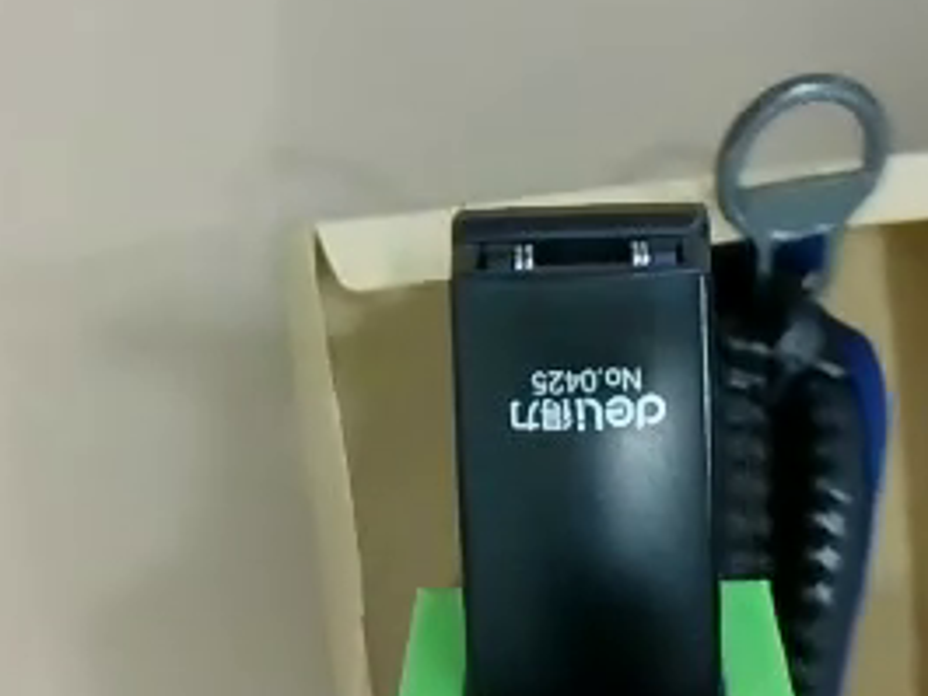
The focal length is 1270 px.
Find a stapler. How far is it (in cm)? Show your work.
Position in the image: (586, 494)
Edges: (464, 648), (720, 643)
Size in the image = sqrt((720 - 464)^2 + (648 - 643)^2) = 256 px
Actual size ≈ 2.6 cm
Distance from the camera = focal length * actual size / size in the image = 1270 * 2.6 / 256 = 12.9 cm
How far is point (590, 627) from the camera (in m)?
0.125
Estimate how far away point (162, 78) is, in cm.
32.5
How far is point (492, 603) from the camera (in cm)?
12.6
